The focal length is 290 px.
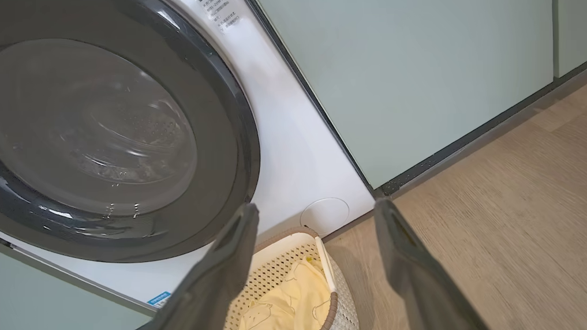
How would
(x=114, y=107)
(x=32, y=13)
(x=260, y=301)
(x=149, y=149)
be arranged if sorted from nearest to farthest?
1. (x=32, y=13)
2. (x=114, y=107)
3. (x=149, y=149)
4. (x=260, y=301)

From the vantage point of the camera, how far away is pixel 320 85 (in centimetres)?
44.2

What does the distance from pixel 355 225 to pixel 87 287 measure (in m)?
0.605

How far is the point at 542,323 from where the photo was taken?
0.357 metres

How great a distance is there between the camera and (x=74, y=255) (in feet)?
1.696

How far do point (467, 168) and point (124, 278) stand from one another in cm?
78.3

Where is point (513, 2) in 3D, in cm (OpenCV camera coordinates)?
(34.6, -25.9, 41.4)

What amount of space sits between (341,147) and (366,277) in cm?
26.8

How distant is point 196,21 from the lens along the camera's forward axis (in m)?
0.367

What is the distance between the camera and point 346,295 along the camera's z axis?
1.526 ft

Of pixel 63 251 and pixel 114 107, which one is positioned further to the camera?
pixel 63 251

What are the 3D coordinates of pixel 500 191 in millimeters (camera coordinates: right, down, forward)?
(405, 51, 519)

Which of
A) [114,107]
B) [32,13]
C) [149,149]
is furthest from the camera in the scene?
[149,149]

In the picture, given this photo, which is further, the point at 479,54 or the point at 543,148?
the point at 543,148

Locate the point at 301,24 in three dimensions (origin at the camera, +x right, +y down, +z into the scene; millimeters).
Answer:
(10, -191, 389)

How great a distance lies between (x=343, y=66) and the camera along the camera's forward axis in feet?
1.410

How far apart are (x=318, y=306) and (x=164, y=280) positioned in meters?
0.376

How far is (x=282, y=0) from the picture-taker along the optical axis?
1.212ft

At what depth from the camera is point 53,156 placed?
0.468m

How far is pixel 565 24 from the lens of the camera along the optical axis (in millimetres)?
447

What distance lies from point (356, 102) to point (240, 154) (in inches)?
8.17

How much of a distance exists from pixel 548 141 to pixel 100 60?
2.582ft

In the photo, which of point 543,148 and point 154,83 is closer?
point 154,83
